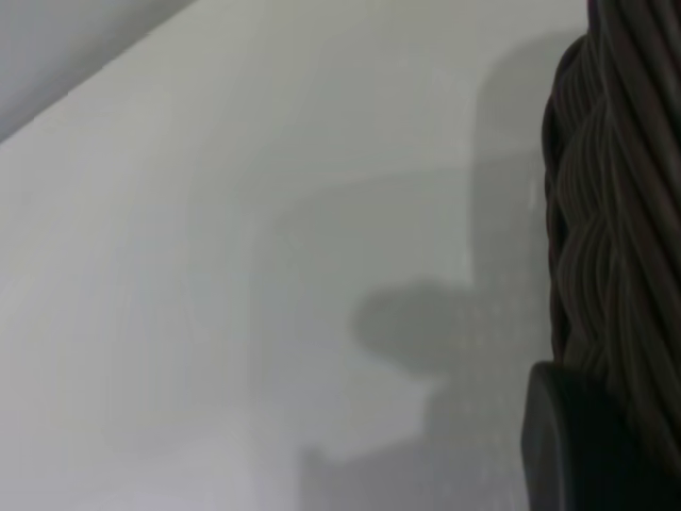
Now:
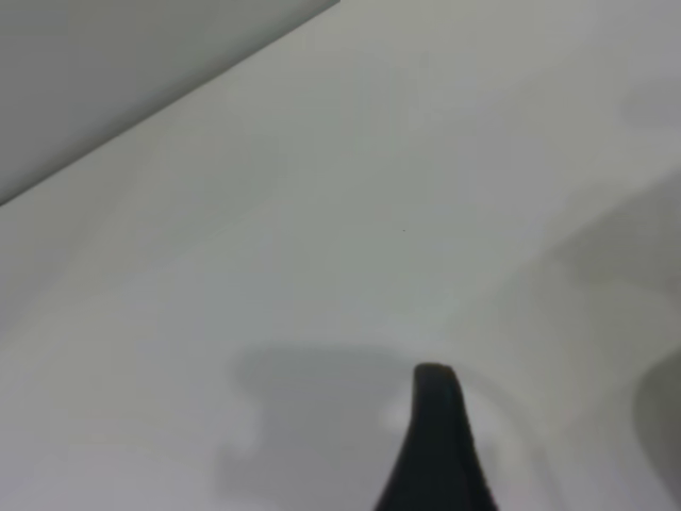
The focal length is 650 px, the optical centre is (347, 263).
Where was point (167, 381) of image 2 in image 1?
[101, 483]
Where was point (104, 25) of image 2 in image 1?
out of view
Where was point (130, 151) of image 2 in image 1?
[52, 129]
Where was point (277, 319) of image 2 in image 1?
[261, 384]
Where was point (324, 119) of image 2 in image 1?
[329, 53]
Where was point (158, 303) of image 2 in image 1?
[88, 360]
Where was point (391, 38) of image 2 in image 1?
out of view
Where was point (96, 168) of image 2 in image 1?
[8, 158]
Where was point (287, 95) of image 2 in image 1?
[273, 20]
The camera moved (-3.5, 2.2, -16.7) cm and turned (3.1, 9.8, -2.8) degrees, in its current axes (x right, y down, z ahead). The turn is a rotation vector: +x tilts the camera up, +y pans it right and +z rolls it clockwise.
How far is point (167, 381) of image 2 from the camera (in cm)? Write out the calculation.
In image 1: (101, 483)
Lens distortion: small
Without the rotation = (101, 483) rotated by (-3.1, -9.8, 2.8) degrees = (-56, 528)
Shift in x = -56 − 167 = -223 px
Pixels from centre = -56 − 347 = -403 px
Depth = (focal length × move right − pixels from centre × move ahead) / shift = (650 × (-3.5) − (-403) × (-16.7)) / (-223) = (-2275 − 6730.1) / (-223) = -9005.1 / (-223) = 40.4 cm
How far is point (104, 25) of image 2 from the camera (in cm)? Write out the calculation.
In image 1: out of view, so can't triangulate
Depth ≈ 38.1 cm
